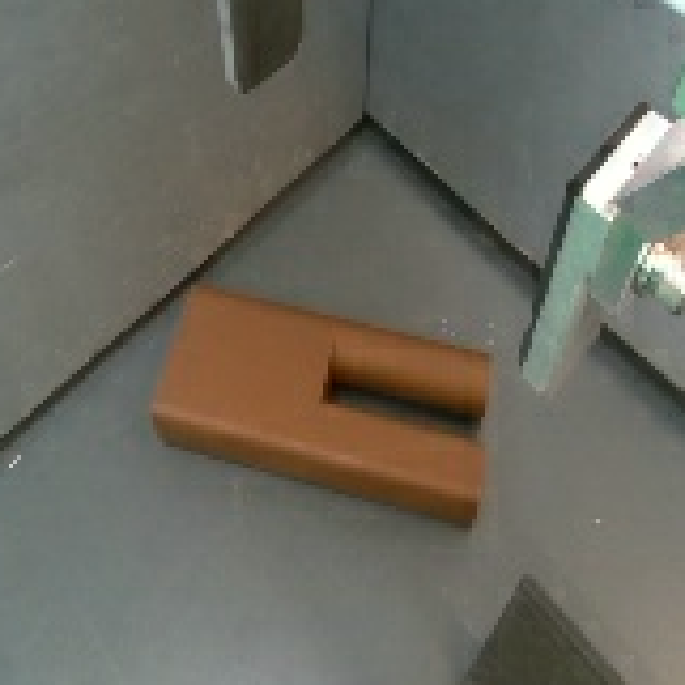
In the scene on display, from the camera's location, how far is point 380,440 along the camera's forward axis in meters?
0.294

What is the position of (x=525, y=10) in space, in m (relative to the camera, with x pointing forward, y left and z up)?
(0.356, -0.099, 0.135)

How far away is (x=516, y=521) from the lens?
0.302 metres

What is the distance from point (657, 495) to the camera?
30.6 cm

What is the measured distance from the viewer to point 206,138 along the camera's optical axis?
357 millimetres

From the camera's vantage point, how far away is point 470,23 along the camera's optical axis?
0.372 meters

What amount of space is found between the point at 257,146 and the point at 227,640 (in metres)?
0.198

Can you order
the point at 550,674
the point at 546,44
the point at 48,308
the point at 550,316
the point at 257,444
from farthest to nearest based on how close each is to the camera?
the point at 546,44, the point at 48,308, the point at 257,444, the point at 550,674, the point at 550,316

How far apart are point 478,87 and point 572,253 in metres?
0.273

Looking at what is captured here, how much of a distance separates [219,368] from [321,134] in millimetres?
136

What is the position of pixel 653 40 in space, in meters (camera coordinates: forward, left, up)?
(0.323, -0.154, 0.112)

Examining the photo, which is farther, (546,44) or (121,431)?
(546,44)

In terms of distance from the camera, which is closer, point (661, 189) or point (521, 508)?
point (661, 189)

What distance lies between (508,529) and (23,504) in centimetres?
22.3

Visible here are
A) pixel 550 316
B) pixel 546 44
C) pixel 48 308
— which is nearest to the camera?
pixel 550 316

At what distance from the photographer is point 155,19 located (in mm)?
339

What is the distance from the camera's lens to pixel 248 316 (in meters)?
0.325

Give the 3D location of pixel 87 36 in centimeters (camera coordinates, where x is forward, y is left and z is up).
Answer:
(32.3, 12.5, 11.3)

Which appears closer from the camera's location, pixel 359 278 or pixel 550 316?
pixel 550 316

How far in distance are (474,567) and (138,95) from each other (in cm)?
23.8

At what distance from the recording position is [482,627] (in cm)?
28.2

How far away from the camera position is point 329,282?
0.363 meters

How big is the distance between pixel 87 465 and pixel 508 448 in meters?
0.200
